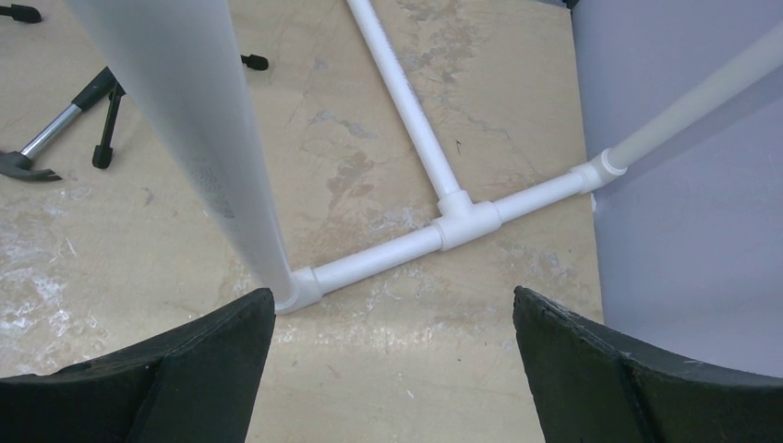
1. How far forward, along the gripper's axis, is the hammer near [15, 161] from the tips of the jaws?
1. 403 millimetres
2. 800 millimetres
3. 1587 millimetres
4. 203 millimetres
4.
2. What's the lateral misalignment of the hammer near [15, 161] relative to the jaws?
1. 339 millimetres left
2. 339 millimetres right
1.
